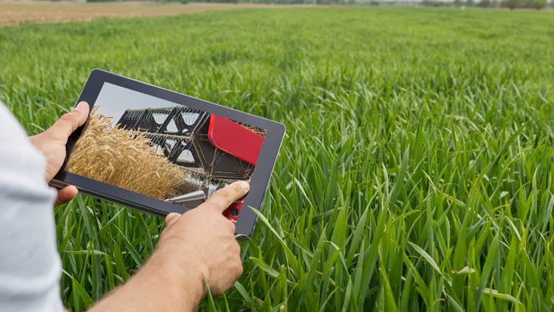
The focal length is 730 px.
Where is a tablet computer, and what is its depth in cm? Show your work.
Position in the image: (166, 149)
Opposite edges: (71, 136), (272, 167)
Size in the image = √((272 − 71)² + (167 − 136)²) = 203 px
Physical size ≈ 24.8 cm
Distance = focal length × physical size / size in the image = 730 × 24.8 / 203 = 89.2 cm
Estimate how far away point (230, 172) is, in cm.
86.7
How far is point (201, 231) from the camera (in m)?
0.751
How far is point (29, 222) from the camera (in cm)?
52.1
